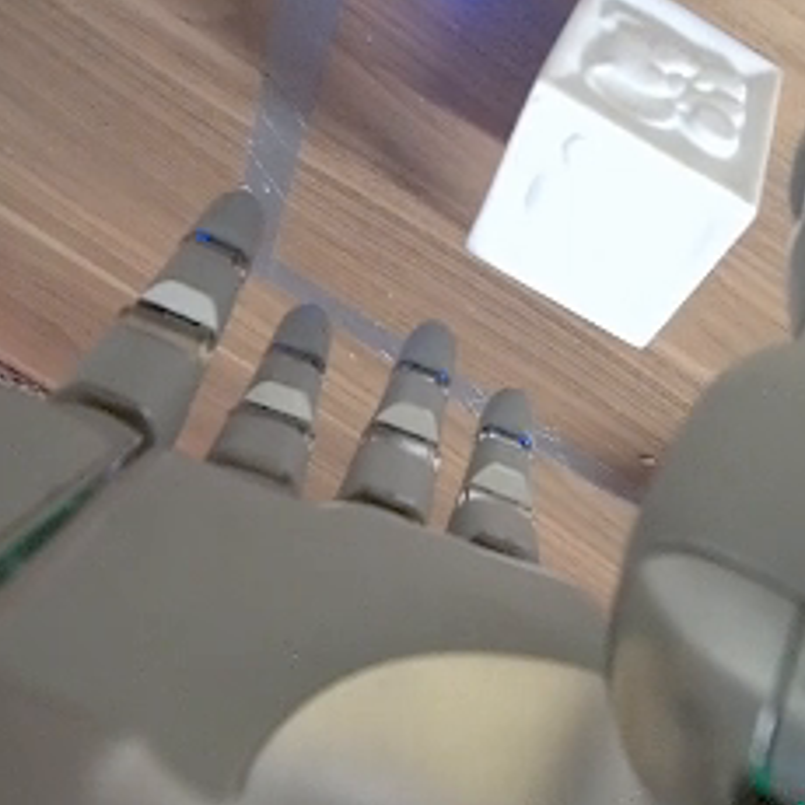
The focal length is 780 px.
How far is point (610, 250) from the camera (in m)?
0.18
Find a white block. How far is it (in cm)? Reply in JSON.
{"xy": [621, 204], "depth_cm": 17.3}
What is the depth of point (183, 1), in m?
0.25
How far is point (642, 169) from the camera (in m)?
0.17
